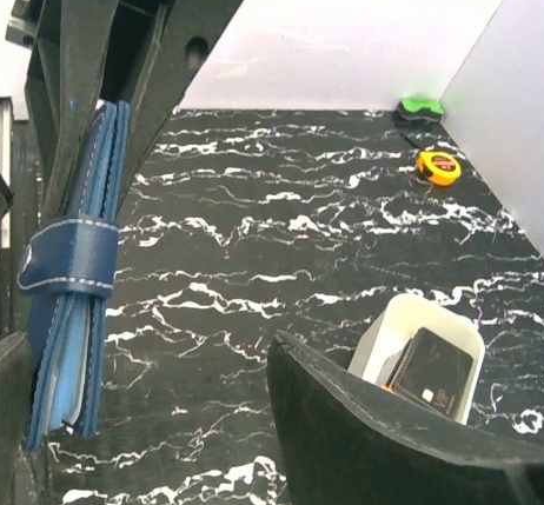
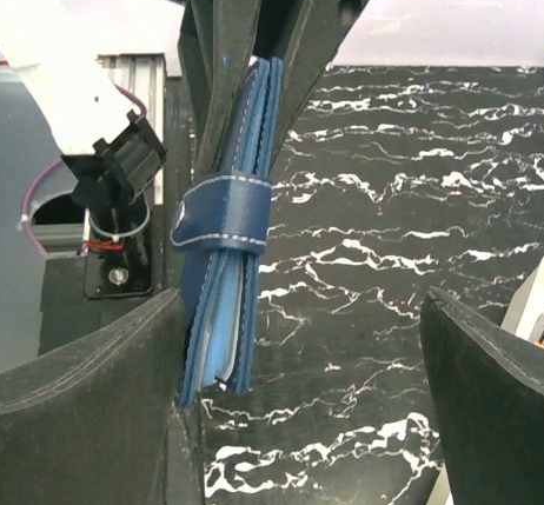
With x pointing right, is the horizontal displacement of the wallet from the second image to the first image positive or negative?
negative
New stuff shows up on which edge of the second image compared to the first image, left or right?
left
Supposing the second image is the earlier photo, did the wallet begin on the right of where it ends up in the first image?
yes
